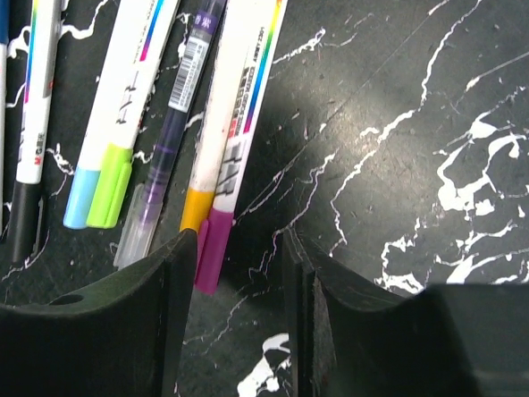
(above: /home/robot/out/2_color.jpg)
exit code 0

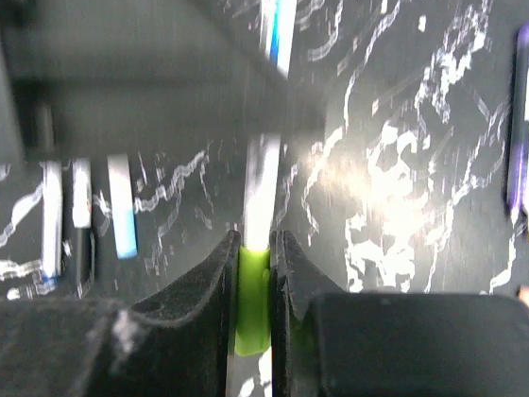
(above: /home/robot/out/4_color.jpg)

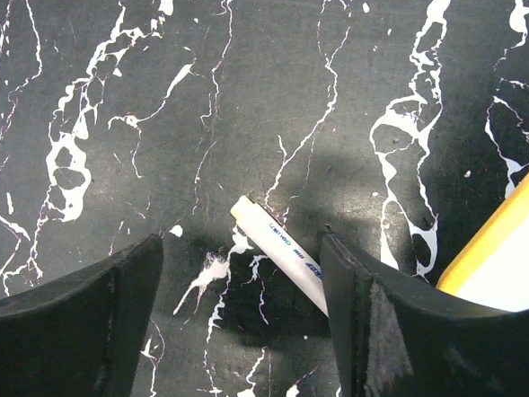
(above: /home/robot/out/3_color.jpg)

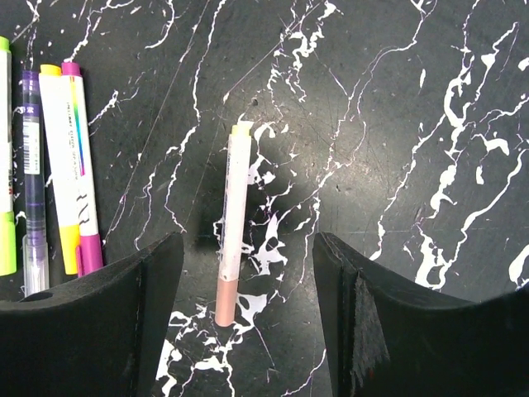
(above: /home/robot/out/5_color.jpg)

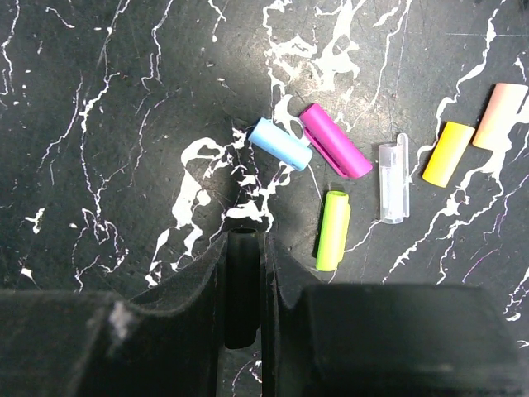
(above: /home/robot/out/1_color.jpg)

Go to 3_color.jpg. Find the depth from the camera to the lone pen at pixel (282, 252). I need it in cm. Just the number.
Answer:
15.6
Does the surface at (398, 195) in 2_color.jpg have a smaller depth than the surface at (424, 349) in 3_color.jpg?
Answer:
no
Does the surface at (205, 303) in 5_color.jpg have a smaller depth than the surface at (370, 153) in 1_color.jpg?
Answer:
no
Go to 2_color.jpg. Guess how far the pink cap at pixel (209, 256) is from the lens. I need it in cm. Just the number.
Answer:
16.1
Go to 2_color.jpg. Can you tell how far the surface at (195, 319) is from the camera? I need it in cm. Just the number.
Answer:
17.9
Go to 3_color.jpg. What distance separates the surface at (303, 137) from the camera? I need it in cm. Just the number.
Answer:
16.0
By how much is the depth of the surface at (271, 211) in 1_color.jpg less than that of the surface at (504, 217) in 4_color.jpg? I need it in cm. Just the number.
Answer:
5.3
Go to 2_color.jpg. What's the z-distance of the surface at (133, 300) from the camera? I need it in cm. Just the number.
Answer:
7.2
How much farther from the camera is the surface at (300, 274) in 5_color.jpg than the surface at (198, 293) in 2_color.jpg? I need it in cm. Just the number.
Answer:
3.2
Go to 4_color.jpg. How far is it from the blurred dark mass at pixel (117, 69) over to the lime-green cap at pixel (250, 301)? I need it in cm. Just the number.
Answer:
7.8
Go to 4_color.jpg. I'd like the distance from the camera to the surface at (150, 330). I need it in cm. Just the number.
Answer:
3.8
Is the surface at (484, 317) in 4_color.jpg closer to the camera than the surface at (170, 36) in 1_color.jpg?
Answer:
yes
